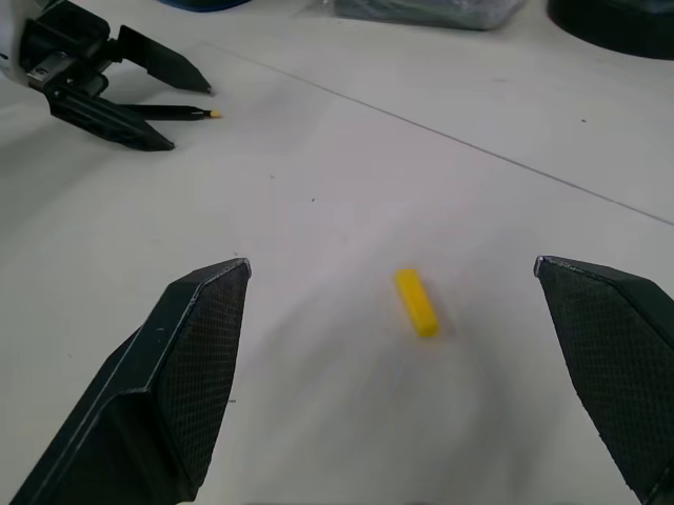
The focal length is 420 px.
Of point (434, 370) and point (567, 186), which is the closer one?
point (434, 370)

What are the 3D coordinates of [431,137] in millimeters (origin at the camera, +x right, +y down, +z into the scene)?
(73, -85, 305)

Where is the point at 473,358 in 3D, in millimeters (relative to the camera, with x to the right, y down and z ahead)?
(61, 46, 179)

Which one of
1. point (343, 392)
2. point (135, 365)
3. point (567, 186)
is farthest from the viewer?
point (567, 186)

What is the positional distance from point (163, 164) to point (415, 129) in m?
0.185

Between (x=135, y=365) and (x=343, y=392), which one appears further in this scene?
(x=343, y=392)

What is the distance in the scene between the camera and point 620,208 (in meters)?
0.246

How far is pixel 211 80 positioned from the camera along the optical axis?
0.365 m

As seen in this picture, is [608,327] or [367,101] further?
[367,101]

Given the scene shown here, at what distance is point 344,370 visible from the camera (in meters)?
0.179

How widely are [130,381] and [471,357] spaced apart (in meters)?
0.153

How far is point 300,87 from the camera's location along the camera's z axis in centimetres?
35.4

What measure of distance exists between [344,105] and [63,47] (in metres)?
0.199

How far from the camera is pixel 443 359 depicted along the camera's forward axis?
181 mm

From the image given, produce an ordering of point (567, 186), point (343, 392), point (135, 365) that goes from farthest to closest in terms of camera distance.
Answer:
point (567, 186) → point (343, 392) → point (135, 365)

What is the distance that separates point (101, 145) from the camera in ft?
1.022

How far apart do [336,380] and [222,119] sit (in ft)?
0.767

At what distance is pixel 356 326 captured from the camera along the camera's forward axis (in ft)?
0.644

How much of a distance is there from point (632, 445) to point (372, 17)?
44.6 centimetres

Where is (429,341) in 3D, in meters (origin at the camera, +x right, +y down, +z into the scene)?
(0.044, 0.041, 0.189)

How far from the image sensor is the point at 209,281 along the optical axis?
0.080m

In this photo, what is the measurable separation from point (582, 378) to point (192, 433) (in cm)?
7.6

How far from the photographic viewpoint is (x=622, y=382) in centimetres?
7.2
